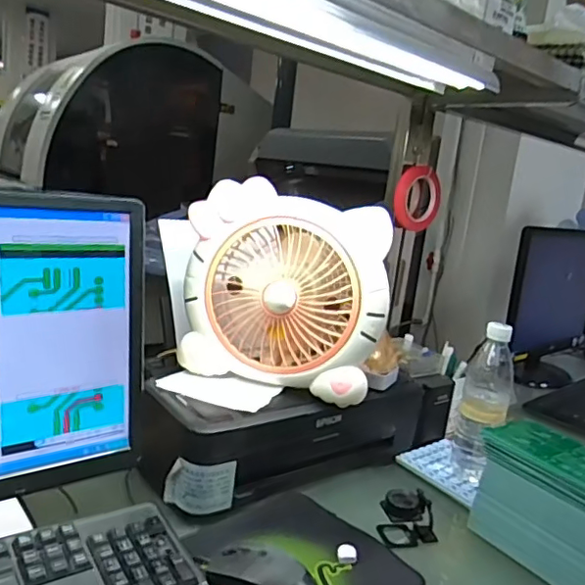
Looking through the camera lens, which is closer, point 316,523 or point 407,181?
point 316,523

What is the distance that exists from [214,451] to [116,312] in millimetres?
194

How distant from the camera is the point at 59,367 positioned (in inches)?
22.77

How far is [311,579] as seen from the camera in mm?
556

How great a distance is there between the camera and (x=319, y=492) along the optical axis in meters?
0.82

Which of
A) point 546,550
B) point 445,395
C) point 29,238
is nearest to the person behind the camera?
point 29,238

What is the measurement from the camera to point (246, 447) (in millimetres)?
658

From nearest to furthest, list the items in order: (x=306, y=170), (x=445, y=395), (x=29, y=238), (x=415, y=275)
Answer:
(x=29, y=238)
(x=445, y=395)
(x=415, y=275)
(x=306, y=170)

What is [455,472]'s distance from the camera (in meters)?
0.81

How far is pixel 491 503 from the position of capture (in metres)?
0.68

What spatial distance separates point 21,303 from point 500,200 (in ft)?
5.24

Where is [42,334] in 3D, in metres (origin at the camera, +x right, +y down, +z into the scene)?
(-0.246, 0.042, 0.563)

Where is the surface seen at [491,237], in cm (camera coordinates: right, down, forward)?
(65.6, -18.1, 185.1)

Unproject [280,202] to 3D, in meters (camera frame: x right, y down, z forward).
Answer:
(-0.015, -0.113, 0.714)

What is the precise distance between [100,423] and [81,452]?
3.3cm

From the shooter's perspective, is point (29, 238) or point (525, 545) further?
point (525, 545)

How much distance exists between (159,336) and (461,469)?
18.74 inches

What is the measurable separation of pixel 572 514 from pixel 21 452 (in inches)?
22.60

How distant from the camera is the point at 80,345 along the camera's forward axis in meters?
0.59

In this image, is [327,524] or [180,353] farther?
[180,353]

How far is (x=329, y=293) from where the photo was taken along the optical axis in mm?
712

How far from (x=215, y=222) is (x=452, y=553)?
58.4 centimetres

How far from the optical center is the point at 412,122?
998 mm
